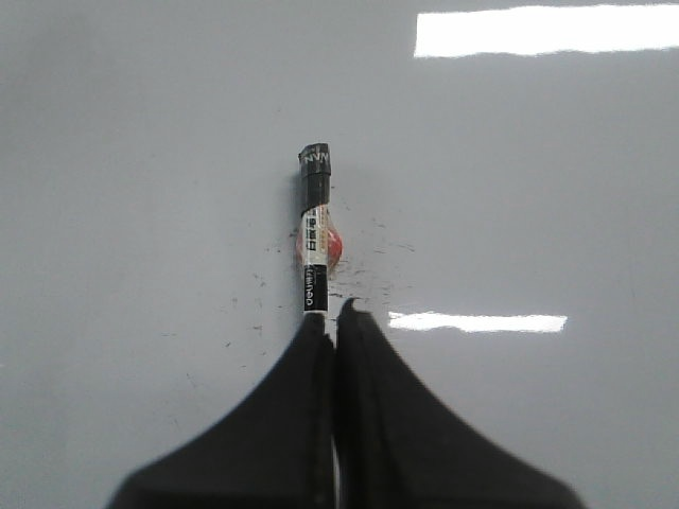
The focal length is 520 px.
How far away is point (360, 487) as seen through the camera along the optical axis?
0.077 metres

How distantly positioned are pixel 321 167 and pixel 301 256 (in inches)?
2.28

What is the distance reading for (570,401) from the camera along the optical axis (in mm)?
322

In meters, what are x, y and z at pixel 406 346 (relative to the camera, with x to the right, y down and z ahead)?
(0.042, 0.073, 0.331)

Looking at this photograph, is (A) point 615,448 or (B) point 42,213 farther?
(B) point 42,213

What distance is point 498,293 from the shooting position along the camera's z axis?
1.109 ft

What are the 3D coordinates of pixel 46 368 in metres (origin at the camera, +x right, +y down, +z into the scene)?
(-0.186, 0.087, 0.332)

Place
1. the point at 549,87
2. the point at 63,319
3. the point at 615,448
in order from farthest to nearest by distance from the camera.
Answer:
the point at 549,87, the point at 63,319, the point at 615,448

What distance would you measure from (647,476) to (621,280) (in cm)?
11.8

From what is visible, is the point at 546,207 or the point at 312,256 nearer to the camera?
the point at 312,256

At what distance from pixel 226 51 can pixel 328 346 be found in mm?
316

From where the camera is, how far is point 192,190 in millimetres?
357

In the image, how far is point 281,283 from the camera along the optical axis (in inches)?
13.45

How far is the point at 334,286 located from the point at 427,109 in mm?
141

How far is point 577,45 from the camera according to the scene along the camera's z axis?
0.375 meters

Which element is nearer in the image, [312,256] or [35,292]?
[312,256]

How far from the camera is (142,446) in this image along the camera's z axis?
32.0 cm

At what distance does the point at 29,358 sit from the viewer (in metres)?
0.333

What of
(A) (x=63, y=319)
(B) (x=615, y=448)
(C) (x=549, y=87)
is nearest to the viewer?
(B) (x=615, y=448)

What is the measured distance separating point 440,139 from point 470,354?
0.479ft

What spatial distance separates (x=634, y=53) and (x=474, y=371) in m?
0.252

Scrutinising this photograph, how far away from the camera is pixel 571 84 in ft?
1.210

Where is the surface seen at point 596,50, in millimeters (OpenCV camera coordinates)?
(182, -129, 374)
